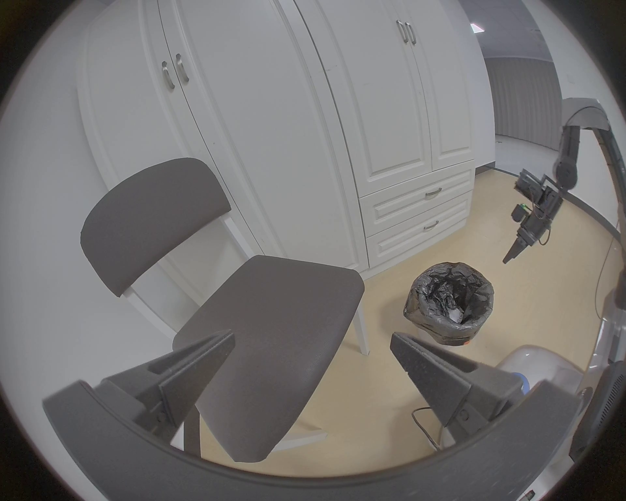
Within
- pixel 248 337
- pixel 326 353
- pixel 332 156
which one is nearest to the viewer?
pixel 326 353

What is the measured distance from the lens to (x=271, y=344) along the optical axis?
0.848 feet

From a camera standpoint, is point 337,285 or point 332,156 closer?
point 337,285

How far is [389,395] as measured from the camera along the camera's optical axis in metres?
0.42

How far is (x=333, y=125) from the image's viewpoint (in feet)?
1.47

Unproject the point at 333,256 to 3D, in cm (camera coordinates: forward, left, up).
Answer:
(70.9, -9.3, -2.4)

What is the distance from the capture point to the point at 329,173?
0.53 meters

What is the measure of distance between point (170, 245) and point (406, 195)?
0.84 metres

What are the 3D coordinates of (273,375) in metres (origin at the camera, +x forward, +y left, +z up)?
(0.214, 0.058, -0.185)

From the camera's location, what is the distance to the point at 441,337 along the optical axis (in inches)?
14.51

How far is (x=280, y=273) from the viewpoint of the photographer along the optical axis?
0.41m

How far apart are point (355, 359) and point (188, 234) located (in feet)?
2.27

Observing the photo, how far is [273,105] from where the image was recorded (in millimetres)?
378

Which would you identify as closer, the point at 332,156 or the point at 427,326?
the point at 427,326

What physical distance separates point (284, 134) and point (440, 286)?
26.85 inches

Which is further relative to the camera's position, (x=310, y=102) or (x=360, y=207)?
(x=360, y=207)

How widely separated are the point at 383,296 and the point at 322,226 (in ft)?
1.46

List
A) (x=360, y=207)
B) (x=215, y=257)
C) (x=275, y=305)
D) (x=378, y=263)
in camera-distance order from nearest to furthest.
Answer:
(x=275, y=305) < (x=215, y=257) < (x=360, y=207) < (x=378, y=263)

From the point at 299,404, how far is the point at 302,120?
2.098 ft

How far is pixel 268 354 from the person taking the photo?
24.4 centimetres

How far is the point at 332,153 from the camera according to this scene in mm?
492

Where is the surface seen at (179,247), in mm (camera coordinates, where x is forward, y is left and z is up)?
(502, 466, 15)

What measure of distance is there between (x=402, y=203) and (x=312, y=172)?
1.365 ft
